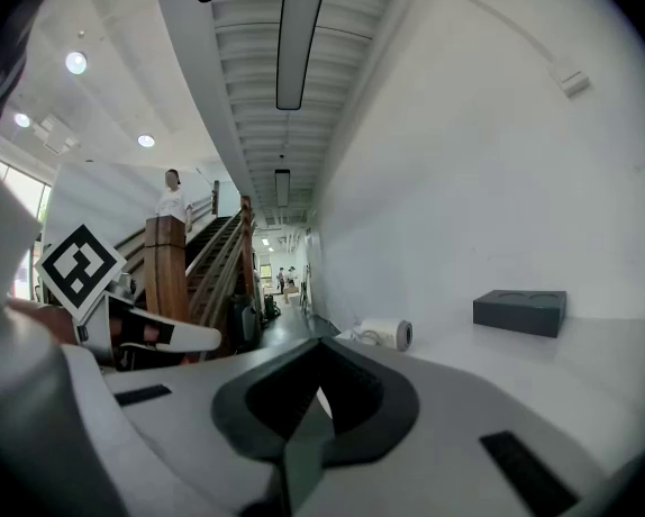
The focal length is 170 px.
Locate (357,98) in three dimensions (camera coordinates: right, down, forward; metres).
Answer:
(0.314, -1.381, 1.114)

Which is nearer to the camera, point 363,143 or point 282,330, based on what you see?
point 363,143

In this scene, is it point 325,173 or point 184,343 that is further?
point 325,173

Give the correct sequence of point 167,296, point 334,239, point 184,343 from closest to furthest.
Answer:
1. point 184,343
2. point 167,296
3. point 334,239

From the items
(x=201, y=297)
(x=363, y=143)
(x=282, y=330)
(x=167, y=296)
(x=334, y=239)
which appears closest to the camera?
(x=167, y=296)

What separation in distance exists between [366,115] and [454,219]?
108.6 centimetres

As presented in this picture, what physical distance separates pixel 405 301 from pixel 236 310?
1844 millimetres

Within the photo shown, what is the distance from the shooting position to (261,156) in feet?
6.893

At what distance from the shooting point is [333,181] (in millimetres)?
1996

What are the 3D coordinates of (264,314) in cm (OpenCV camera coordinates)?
(-119.5, 116.2, 333.7)

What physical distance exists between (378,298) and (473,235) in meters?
0.839

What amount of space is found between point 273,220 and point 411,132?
12.340 feet

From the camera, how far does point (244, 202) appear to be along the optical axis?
2.657 meters

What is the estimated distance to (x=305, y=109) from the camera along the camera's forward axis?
1.431 m

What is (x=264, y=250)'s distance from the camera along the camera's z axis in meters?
4.625

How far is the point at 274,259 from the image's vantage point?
15.433ft

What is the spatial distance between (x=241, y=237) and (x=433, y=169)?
2.522 meters

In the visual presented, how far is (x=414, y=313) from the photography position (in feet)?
2.788

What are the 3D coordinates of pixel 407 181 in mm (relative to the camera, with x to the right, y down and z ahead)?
(458, -411, 809)

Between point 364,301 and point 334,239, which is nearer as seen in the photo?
point 364,301

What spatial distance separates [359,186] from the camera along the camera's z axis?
135.8 cm

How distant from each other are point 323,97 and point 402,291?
1.893 m

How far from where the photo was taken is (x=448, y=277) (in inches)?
24.48
